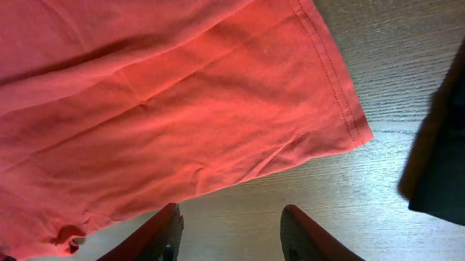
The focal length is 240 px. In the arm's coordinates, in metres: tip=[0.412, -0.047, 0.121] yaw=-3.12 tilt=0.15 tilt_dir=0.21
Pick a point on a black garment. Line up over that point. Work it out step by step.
Black garment: at (438, 199)
Spot straight below the gripper: (252, 106)
Error right in the image ≈ 0.162 m
Error up in the image ≈ -0.067 m
Image right, in the arm's axes = (cos(yaw), sin(yaw)) = (cos(-3.12), sin(-3.12)) = (-1.000, -0.022)
Image up, in the arm's axes = (-sin(yaw), cos(yaw)) = (0.022, -1.000)
Move = error right × image right + error up × image up = 0.162 × (-1.000, -0.022) + (-0.067) × (0.022, -1.000) = (-0.163, 0.063) m
Goal = tip + move = (0.412, -0.047) + (-0.163, 0.063) = (0.249, 0.016) m
Length of the move = √((-0.163)² + 0.063²) = 0.175 m
Lined up before the move (within 0.02 m)? 0.175 ≥ 0.02, so no
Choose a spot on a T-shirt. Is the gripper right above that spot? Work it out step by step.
T-shirt: at (173, 98)
Spot straight below the gripper: (252, 106)
Error right in the image ≈ -0.073 m
Error up in the image ≈ 0.004 m
Image right, in the arm's axes = (cos(yaw), sin(yaw)) = (cos(-3.12), sin(-3.12)) = (-1.000, -0.022)
Image up, in the arm's axes = (-sin(yaw), cos(yaw)) = (0.022, -1.000)
Move = error right × image right + error up × image up = -0.073 × (-1.000, -0.022) + 0.004 × (0.022, -1.000) = (0.073, -0.002) m
Goal = tip + move = (0.412, -0.047) + (0.073, -0.002) = (0.485, -0.049) m
Length of the move = √(0.073² + (-0.002)²) = 0.073 m
Lined up (within 0.02 m)? 0.073 ≥ 0.02, so no
